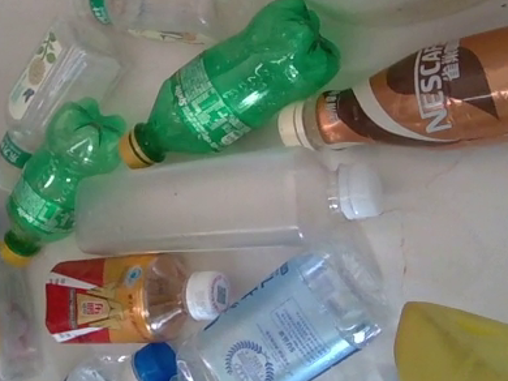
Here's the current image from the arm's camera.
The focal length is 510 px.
For the fingers to line up with the white cap at (361, 187), the hand should shift 9 cm to the right.
In the gripper's forward direction, the gap from the tips to the green bottle at (233, 89) measures 22 cm.
In the pointing direction, the distance still to close between the jaws and the white cap at (361, 187) is 17 cm.
In this image, the green bottle at (233, 89) sits on the gripper's right.
